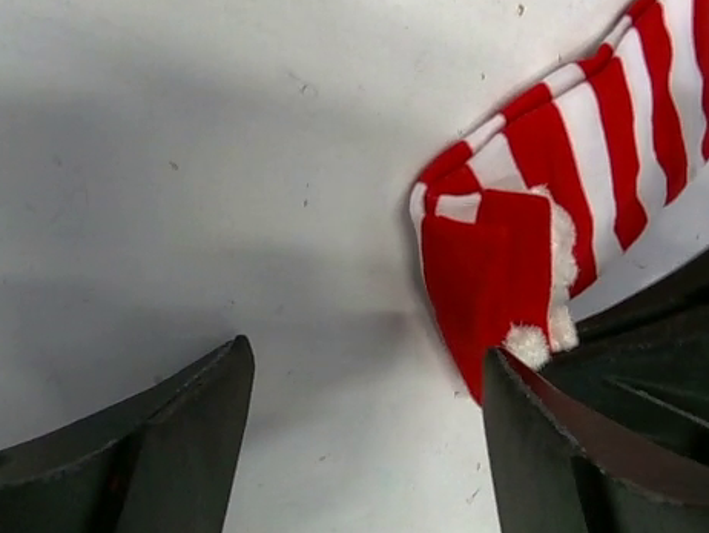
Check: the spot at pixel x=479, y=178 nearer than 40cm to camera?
yep
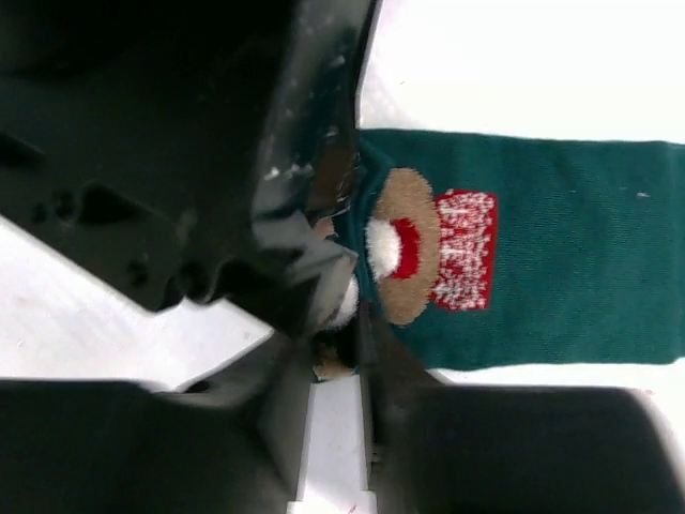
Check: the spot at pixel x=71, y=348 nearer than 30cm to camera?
yep
